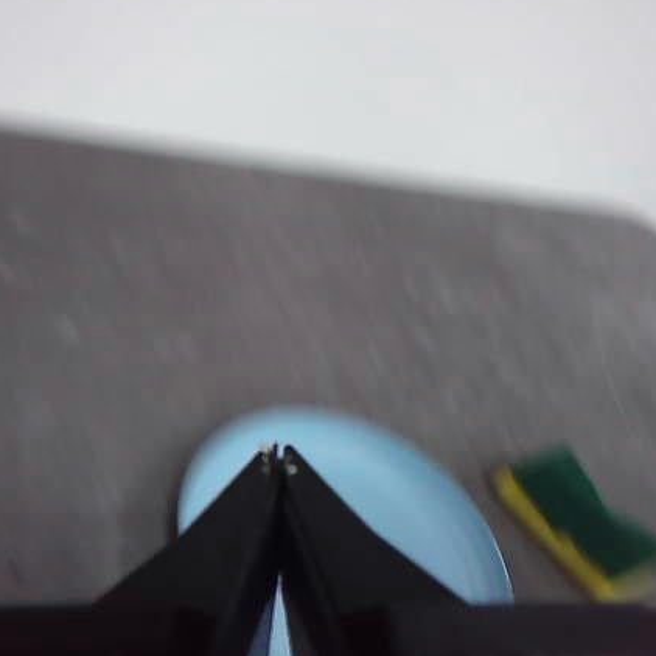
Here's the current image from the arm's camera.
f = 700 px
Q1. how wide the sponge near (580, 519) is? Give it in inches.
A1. 2.0

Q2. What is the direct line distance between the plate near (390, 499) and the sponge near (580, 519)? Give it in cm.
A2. 13.5

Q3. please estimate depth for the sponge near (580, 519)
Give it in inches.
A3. 19.1

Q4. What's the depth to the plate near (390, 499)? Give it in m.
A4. 0.463

